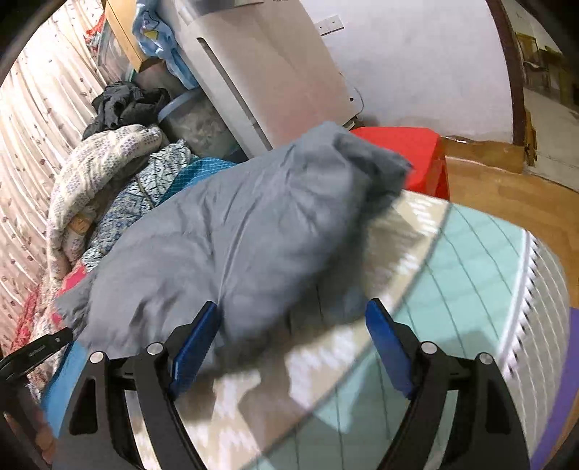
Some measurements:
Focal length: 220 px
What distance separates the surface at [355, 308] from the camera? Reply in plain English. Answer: It's about 129 millimeters away.
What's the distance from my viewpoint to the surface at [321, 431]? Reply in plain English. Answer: The camera is 92 millimeters from the surface at [321, 431].
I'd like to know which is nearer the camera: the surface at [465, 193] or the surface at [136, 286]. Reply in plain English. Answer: Looks like the surface at [136, 286].
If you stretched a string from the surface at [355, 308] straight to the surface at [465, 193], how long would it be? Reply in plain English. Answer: ~1010 millimeters
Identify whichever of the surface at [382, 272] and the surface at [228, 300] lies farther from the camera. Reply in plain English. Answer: The surface at [382, 272].
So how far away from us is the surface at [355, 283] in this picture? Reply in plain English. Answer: Around 132 millimeters.
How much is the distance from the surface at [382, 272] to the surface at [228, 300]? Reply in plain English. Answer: About 106 millimeters apart.
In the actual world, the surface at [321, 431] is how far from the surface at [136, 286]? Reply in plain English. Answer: I'd say 154 millimeters.
